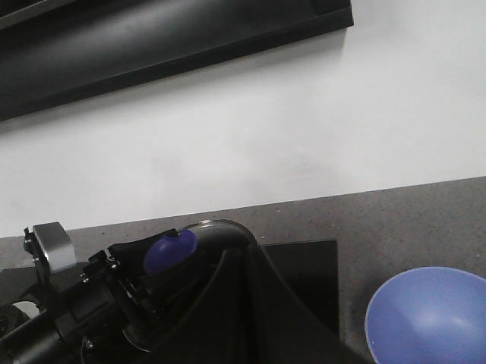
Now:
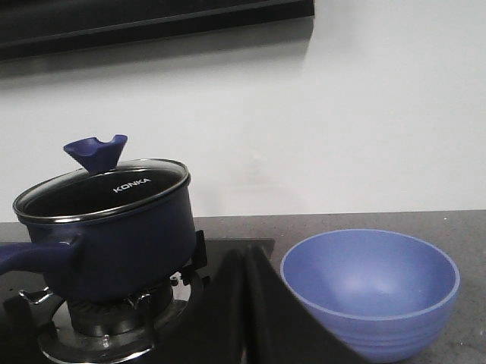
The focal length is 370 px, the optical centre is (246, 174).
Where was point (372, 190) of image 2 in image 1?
[428, 165]
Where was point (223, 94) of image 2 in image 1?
[256, 101]
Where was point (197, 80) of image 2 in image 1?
[224, 92]
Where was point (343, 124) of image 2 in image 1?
[393, 111]
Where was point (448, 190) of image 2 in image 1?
out of view
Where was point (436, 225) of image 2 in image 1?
out of view
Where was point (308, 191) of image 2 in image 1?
[360, 173]
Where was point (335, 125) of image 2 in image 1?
[383, 113]
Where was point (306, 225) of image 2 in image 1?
[363, 210]
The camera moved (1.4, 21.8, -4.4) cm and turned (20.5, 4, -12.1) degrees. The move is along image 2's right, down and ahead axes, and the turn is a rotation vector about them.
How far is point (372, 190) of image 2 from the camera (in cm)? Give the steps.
Match in image 1: (428, 165)
Lens distortion: small
Without the rotation = (428, 165) rotated by (-20.5, -4, 12.1) degrees = (393, 338)
Disparity in y = 338 - 190 = 148 px
Pixels from centre = 338 - 174 = 164 px
Depth = (focal length * move down - pixels from centre * move ahead) / disparity = (370 * 21.8 - 164 * (-4.4)) / 148 = (8066 - (-721.6)) / 148 = 8787.6 / 148 = 59.4 cm
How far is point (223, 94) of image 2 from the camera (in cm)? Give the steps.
Match in image 1: (256, 101)
Lens distortion: small
Without the rotation = (256, 101) rotated by (-20.5, -4, 12.1) degrees = (231, 235)
Disparity in y = 235 - 94 = 141 px
Pixels from centre = 235 - 174 = 61 px
Depth = (focal length * move down - pixels from centre * move ahead) / disparity = (370 * 21.8 - 61 * (-4.4)) / 141 = (8066 - (-268.4)) / 141 = 8334.4 / 141 = 59.1 cm
